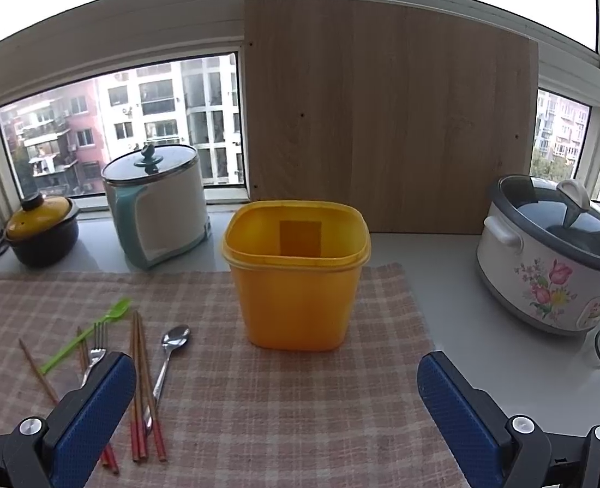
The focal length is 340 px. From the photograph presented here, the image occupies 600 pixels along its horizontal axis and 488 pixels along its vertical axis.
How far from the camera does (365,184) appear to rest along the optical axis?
0.567 m

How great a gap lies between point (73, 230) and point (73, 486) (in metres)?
0.615

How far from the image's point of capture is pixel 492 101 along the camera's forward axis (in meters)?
0.499

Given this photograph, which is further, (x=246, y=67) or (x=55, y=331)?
(x=246, y=67)

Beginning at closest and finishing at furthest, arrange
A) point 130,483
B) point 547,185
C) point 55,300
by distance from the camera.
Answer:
point 130,483 < point 55,300 < point 547,185

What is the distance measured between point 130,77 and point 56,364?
54.5 cm

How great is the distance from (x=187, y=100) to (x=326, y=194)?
336 mm

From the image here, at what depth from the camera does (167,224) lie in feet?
1.605

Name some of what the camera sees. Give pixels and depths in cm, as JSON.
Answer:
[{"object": "metal spoon", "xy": [169, 358], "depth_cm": 35.9}, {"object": "yellow bin", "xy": [296, 287], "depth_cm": 31.0}, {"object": "checked cloth", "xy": [283, 440], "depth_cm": 28.4}, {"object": "flowered cooker", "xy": [556, 254], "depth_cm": 32.2}]

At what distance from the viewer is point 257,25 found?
0.449 m

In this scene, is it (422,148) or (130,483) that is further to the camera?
(422,148)

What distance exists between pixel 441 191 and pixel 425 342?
307mm

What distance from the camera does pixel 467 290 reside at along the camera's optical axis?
1.549 feet

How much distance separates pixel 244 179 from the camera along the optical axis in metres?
0.700

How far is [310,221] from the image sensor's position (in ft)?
1.297

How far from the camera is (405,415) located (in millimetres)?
302

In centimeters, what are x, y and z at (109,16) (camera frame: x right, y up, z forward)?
(-33.1, 41.7, 42.9)

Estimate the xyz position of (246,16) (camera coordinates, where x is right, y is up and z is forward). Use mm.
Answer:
(-79, 364, 442)
